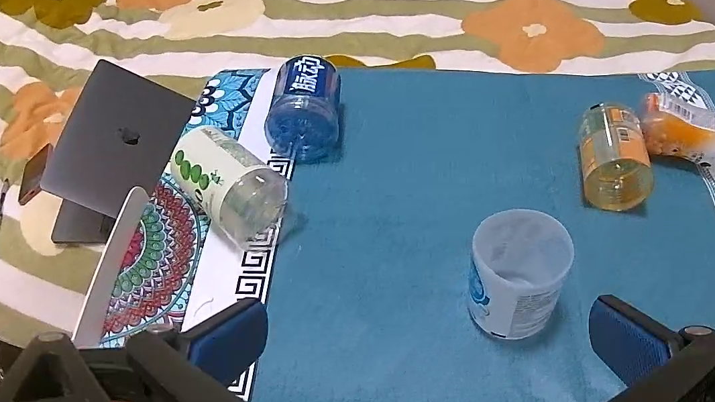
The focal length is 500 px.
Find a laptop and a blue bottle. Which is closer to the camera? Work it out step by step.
Laptop: pixel (127, 123), depth ≈ 66.7 cm
Blue bottle: pixel (302, 119), depth ≈ 41.7 cm
Compare the depths: 41.7 < 66.7
Closer: blue bottle
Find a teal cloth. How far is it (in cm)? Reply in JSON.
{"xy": [376, 349], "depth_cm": 33.0}
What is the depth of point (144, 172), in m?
0.648
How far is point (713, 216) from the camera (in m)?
0.411
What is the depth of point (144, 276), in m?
0.349
